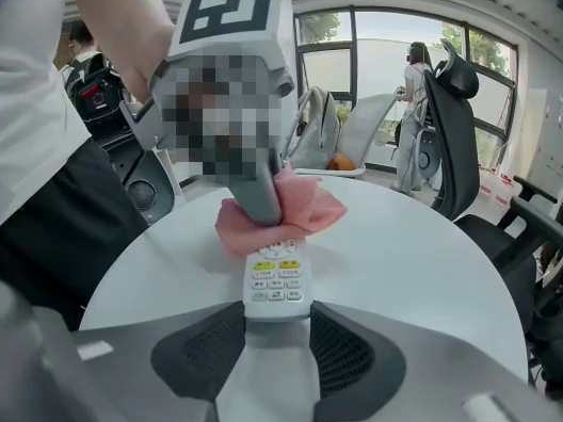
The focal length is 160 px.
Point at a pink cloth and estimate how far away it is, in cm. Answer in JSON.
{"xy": [310, 210], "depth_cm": 12.2}
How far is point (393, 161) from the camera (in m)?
2.112
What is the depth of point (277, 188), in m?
0.131
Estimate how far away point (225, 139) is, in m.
0.084
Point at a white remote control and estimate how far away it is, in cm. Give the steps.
Location: (277, 278)
Edges: (244, 284), (310, 278)
Apparent size = √((310 − 244)² + (284 − 278)²) = 66 px
True size ≈ 5.0 cm
Depth = focal length × true size / apparent size = 160 × 5.0 / 66 = 12.1 cm
